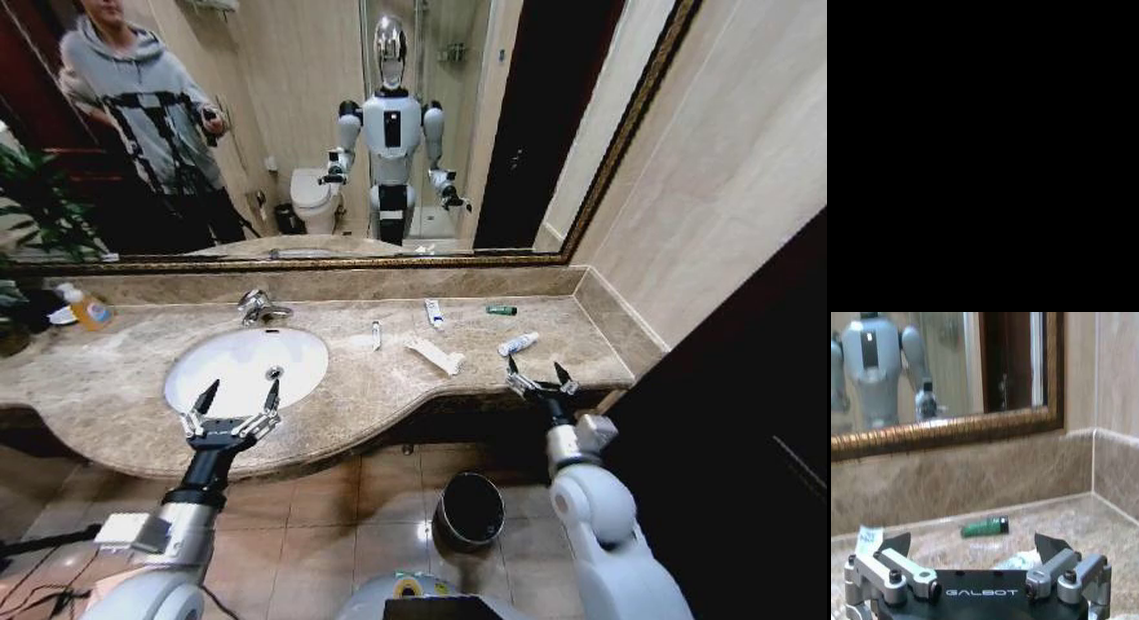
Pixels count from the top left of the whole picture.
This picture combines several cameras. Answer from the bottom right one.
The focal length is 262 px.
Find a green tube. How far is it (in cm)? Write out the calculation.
Position in the image: (985, 527)
Edge pixels: (962, 529), (1008, 525)
Size in pixels = √((1008 − 962)² + (529 − 525)²) = 46 px
Real size ≈ 9.7 cm
Depth = focal length × real size ÷ size in pixels = 262 × 9.7 ÷ 46 = 55.2 cm
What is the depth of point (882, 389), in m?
1.36
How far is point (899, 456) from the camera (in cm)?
59.4
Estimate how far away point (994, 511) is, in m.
0.64
